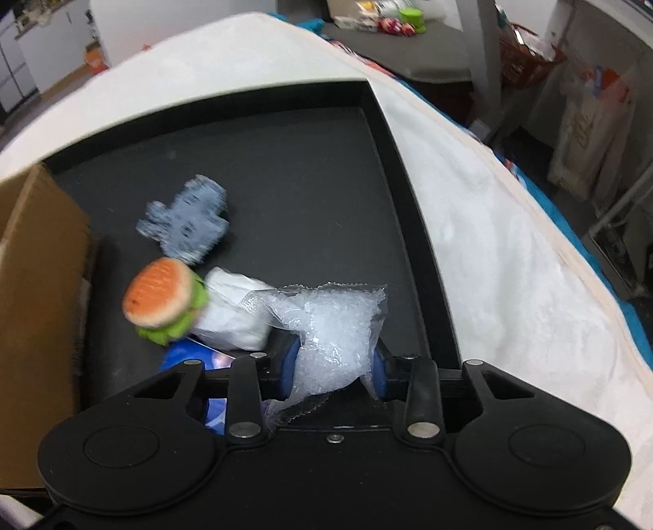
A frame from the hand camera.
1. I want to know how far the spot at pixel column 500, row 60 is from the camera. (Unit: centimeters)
The camera is 32.5 centimeters from the spot at pixel column 500, row 60.
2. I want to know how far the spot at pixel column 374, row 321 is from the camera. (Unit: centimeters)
The camera is 12.1 centimeters from the spot at pixel column 374, row 321.
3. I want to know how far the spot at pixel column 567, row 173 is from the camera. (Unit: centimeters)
The camera is 41.1 centimeters from the spot at pixel column 567, row 173.
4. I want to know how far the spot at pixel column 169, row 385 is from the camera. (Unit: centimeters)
The camera is 7.6 centimeters from the spot at pixel column 169, row 385.
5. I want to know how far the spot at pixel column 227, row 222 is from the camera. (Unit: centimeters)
The camera is 18.7 centimeters from the spot at pixel column 227, row 222.
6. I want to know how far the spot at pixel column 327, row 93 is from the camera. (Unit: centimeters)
The camera is 24.2 centimeters from the spot at pixel column 327, row 93.
